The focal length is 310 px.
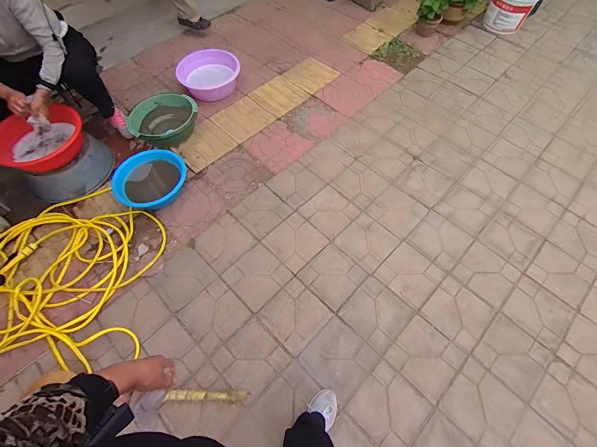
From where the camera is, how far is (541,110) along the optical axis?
183.0 cm

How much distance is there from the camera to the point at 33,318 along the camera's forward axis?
1.194 m

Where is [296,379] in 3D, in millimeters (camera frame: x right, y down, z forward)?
(-9, 579, 1152)

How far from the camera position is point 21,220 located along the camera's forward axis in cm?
140.8

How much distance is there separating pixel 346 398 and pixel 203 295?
68.4 centimetres

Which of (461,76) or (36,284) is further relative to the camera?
(461,76)

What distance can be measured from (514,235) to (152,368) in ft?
5.148

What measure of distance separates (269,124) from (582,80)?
201.7cm

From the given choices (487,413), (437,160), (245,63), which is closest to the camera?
(487,413)

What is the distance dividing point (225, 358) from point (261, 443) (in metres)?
0.307

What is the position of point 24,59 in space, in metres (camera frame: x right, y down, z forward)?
(-1.235, -0.740, 1.381)

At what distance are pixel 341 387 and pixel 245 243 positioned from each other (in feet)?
2.301

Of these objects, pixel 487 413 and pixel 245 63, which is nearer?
pixel 487 413

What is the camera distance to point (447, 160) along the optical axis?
1.649 m

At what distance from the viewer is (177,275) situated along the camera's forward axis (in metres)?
1.336

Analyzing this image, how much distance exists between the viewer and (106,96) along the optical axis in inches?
61.78

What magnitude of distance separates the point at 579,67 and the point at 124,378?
289.9 cm

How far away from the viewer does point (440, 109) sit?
1.831 m

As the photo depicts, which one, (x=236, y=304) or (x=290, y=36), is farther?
(x=290, y=36)

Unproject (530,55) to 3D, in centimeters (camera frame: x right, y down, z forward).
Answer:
(157.0, -114.1, 206.8)

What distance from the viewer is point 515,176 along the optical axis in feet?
5.263

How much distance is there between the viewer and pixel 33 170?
1.338 meters

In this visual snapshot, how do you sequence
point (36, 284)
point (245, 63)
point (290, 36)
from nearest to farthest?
point (36, 284)
point (245, 63)
point (290, 36)
